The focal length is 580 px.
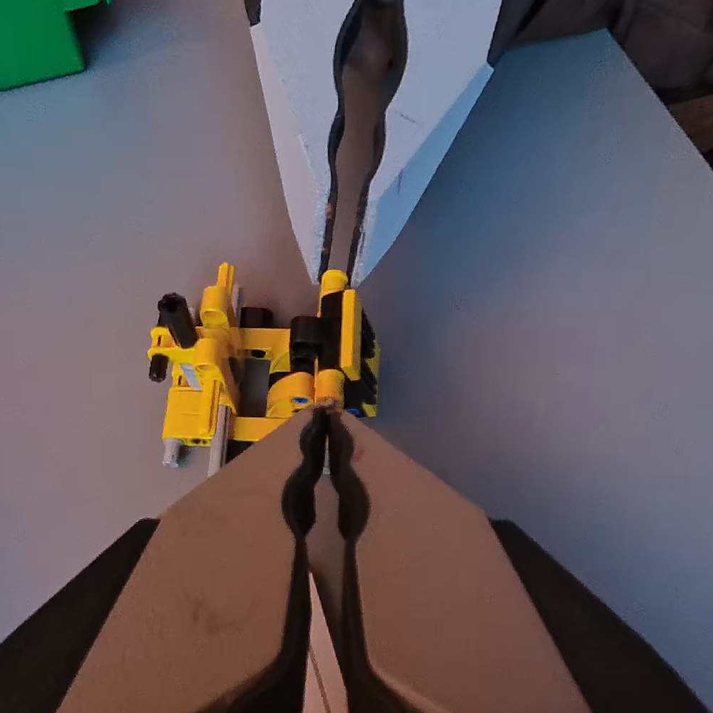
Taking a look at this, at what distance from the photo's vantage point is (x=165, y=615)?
0.235 ft

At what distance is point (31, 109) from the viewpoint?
25.3 centimetres

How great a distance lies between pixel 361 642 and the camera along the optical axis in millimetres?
69

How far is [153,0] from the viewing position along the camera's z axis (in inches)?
11.33

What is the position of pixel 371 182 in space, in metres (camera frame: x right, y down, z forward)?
(0.003, -0.042, 0.166)

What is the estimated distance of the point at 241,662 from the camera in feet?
0.213

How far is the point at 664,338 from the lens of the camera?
0.210 meters

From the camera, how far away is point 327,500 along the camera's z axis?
0.575 feet

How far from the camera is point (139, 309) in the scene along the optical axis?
20.8 centimetres

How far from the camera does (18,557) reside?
0.531 ft
